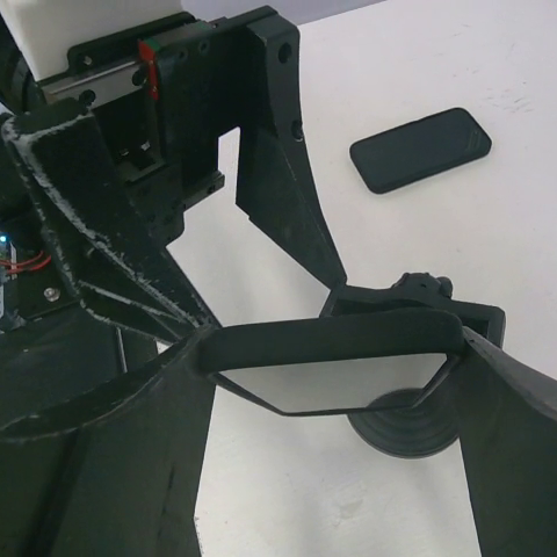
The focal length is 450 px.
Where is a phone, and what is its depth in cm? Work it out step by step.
Position in the image: (440, 142)
Edge pixels: (358, 172), (481, 127)
Span in the image = √((481 − 358)² + (172 − 127)²) = 131 px
True span ≈ 15.2 cm
Depth = focal length × true span / span in the image = 450 × 15.2 / 131 = 52.2 cm
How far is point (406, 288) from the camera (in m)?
0.198
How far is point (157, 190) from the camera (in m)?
0.195
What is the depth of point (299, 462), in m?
0.368
